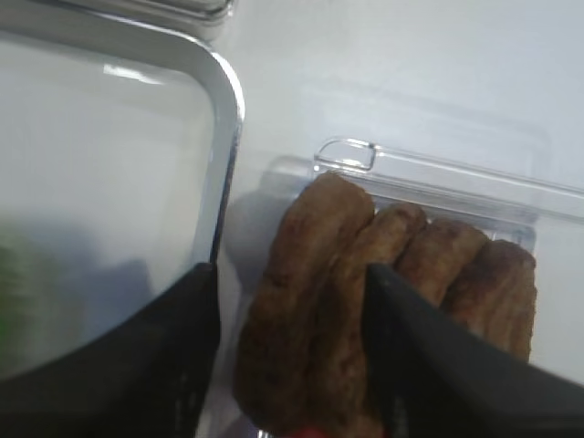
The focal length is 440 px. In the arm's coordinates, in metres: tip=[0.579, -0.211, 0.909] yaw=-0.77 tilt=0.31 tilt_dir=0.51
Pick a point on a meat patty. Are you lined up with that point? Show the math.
Meat patty: pixel (439, 253)
Spot straight below the gripper: (292, 296)
Offset right in the picture ≈ 0.055 m
Offset up in the picture ≈ 0.006 m
Picture right, in the arm's axes = (cos(yaw), sin(yaw)) = (cos(-0.77), sin(-0.77)) = (0.718, -0.696)
Picture up, in the arm's axes = (-sin(yaw), cos(yaw)) = (0.696, 0.718)
Move = offset right × picture right + offset up × picture up = 0.055 × (0.718, -0.696) + 0.006 × (0.696, 0.718) = (0.044, -0.034) m
Goal = tip + move = (0.579, -0.211) + (0.044, -0.034) = (0.623, -0.245) m
Distance to move = √(0.044² + (-0.034)²) = 0.056 m
Lined up (within 0.02 m)? 0.056 ≥ 0.02, so no
